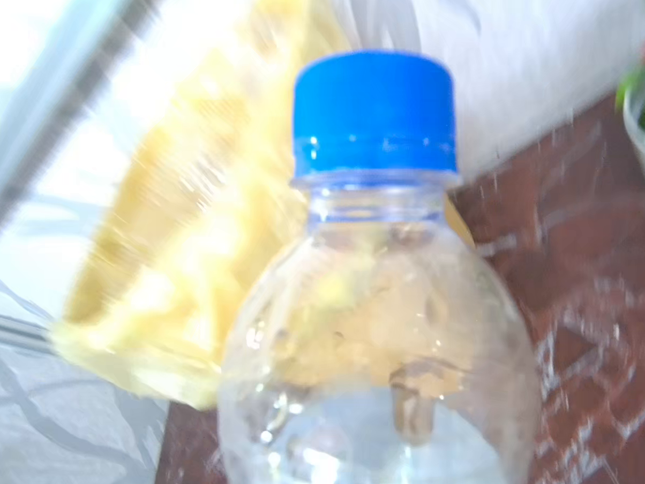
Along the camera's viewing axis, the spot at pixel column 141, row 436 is 30.3 inches out.
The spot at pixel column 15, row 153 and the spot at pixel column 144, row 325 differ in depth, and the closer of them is the spot at pixel column 144, row 325.
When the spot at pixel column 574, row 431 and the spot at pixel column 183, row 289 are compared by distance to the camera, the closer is the spot at pixel column 183, row 289.
